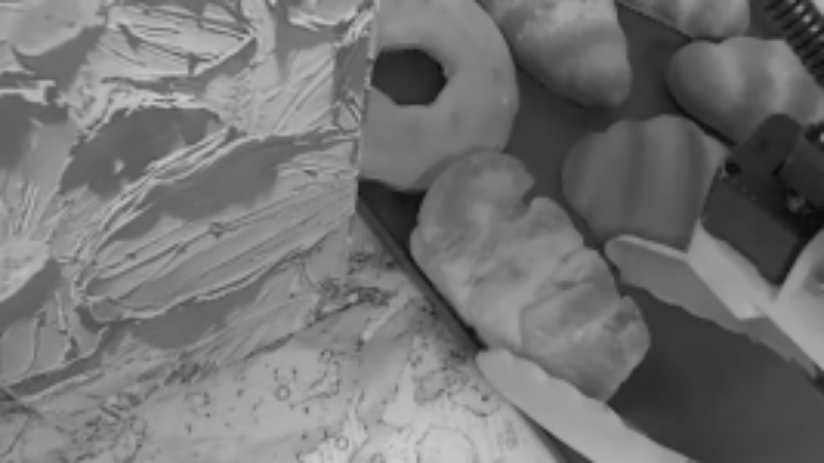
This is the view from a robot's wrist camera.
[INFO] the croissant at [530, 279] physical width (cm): 5.9
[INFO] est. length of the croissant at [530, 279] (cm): 11.0
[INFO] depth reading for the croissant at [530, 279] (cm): 33.3
